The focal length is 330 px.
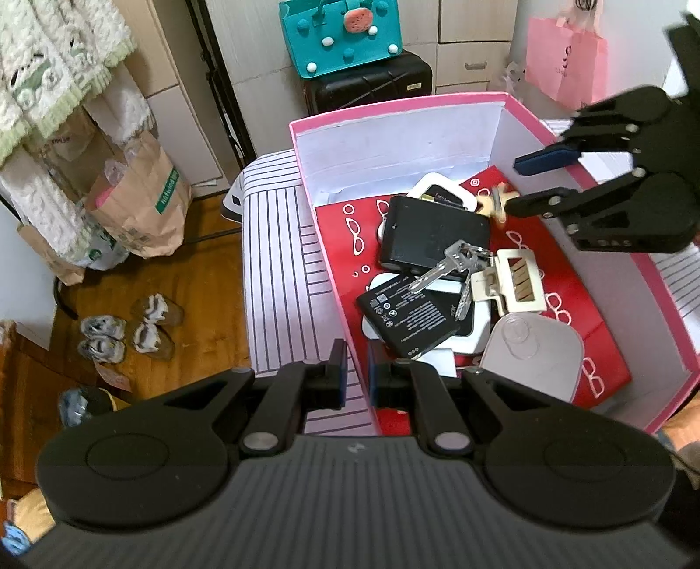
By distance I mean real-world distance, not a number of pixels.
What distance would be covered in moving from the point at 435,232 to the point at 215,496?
0.788ft

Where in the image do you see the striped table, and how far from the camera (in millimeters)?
(280,263), 295 millimeters

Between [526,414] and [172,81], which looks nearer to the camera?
[526,414]

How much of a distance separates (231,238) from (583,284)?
3.740 feet

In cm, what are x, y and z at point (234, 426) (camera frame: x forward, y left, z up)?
(7.0, 2.9, -3.9)

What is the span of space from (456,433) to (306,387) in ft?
0.161

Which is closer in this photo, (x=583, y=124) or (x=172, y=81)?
(x=583, y=124)

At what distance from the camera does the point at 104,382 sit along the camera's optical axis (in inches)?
30.23

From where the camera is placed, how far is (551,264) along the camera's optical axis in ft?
0.800

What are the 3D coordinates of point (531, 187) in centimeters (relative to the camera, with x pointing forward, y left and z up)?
(26.7, -16.6, 7.7)

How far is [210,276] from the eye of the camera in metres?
1.085

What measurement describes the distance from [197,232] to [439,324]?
1.195m

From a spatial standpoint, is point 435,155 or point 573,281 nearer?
point 573,281

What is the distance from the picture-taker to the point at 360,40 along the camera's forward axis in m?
0.691

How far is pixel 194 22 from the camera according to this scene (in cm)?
78.6

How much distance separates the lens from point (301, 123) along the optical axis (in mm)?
233

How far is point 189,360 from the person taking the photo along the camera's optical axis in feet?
3.066

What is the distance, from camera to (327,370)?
10.5 cm

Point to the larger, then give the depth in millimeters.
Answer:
(433,239), 252 millimeters
